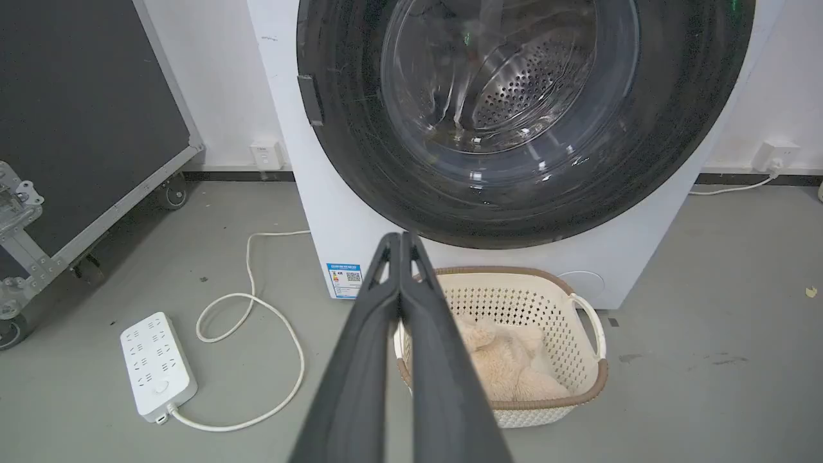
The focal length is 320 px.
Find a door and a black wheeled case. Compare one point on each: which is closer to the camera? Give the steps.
Door: pixel (361, 128), depth ≈ 42.3 cm
Black wheeled case: pixel (83, 116), depth ≈ 71.5 cm
Compare the depths: 42.3 < 71.5
Answer: door
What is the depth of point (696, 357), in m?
0.584
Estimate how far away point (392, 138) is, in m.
0.451
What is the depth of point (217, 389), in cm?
58.5
